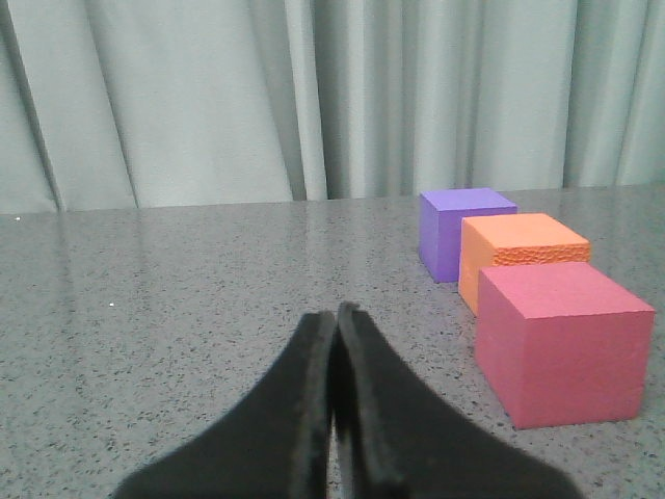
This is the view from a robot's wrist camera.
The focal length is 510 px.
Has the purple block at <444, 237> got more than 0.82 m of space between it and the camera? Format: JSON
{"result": false}
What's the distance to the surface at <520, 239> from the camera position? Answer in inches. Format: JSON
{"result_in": 12.4}
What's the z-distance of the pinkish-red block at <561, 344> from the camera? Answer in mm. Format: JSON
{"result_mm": 230}
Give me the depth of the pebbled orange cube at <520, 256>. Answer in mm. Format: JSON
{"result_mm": 306}
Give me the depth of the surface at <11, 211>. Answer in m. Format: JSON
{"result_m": 0.637}
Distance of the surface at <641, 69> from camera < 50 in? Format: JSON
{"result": true}
